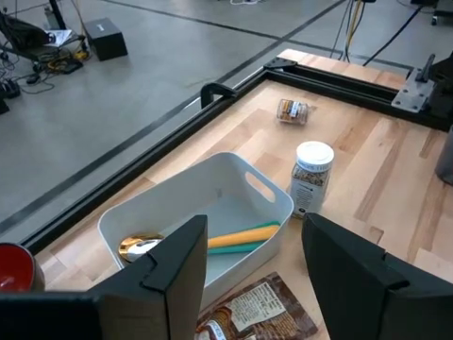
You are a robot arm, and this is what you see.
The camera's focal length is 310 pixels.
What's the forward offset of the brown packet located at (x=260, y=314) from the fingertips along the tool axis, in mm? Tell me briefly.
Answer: 162 millimeters from the fingertips.
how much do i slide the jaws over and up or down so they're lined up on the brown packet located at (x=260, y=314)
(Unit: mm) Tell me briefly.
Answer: About 24 millimeters to the right and 202 millimeters down.
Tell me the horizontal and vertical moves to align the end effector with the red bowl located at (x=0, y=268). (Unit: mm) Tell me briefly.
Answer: You'd go 269 millimeters to the left and 163 millimeters down.
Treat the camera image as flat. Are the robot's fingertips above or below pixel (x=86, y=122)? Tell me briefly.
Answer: The robot's fingertips appear below pixel (x=86, y=122) in the camera image.
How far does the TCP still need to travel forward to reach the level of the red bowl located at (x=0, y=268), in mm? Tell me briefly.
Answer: 187 millimeters ahead.
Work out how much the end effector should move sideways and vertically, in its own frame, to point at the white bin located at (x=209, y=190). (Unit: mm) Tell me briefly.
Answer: Move 37 millimeters to the left and 118 millimeters down.
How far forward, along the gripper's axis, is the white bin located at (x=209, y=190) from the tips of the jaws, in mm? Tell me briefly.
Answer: 307 millimeters from the fingertips.
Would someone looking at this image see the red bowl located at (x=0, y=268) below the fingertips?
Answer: Yes.
